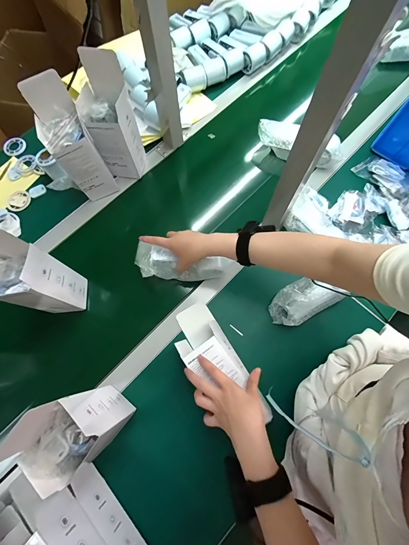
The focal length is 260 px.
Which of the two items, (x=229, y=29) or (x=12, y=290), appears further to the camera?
(x=229, y=29)

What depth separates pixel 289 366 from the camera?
559mm

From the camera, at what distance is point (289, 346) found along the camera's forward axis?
0.57m

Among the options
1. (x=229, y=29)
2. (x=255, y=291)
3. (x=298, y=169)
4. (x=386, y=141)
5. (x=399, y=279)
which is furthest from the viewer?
(x=229, y=29)

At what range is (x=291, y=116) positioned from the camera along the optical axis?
61.9 centimetres

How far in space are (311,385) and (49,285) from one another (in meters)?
0.47

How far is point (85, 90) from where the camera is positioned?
492mm

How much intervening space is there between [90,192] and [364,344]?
0.64 m

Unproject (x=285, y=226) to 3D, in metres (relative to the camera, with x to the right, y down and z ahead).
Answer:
(0.182, -0.103, 0.577)

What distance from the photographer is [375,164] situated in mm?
634

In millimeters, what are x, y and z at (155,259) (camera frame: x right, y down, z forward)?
(-99, -27, 526)

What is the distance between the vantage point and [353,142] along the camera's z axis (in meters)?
0.88

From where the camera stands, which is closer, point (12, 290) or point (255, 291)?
point (12, 290)

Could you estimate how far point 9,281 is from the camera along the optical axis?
0.42 metres

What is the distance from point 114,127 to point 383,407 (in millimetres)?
598

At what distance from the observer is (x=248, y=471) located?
1.094 feet

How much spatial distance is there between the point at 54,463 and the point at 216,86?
3.021 ft

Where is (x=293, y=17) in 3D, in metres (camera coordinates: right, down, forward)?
(0.256, -0.731, 0.740)

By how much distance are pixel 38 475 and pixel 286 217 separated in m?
0.59

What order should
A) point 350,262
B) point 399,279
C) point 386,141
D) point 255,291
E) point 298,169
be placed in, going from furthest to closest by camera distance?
point 386,141 → point 255,291 → point 298,169 → point 350,262 → point 399,279

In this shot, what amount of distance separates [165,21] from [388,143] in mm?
602

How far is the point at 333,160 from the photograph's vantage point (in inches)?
24.23

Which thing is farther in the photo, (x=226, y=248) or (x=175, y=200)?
(x=175, y=200)
